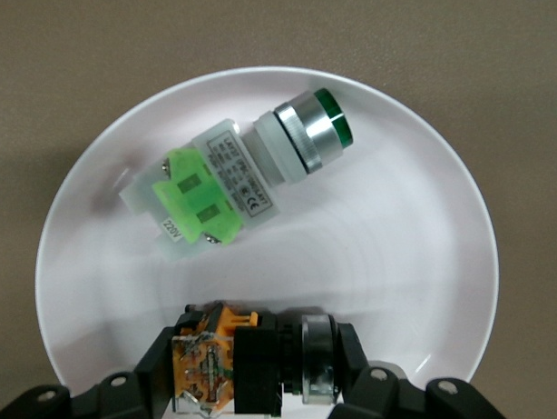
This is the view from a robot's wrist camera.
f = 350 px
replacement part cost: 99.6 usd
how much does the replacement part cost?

99.6 usd

Along the viewing direction, how far away is point (487, 374)? Roughly is fine.

18 centimetres

The orange switch at (239, 367) closer than 10 centimetres to the lens?

no

From the camera's point of view, is point (311, 289) more than 30 centimetres away?

no

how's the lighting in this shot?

a bit dim, soft shadows

In this picture, how far from the camera is the green-and-grey component at (239, 187)? Roughly is fine.

12 centimetres

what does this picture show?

a black gripper is at an orange and black component at the edge of a pale round plate, with a green and silver component also lying on the plate.

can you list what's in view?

a round plate, two push-button style components, black gripper fingers and a brownish surface.

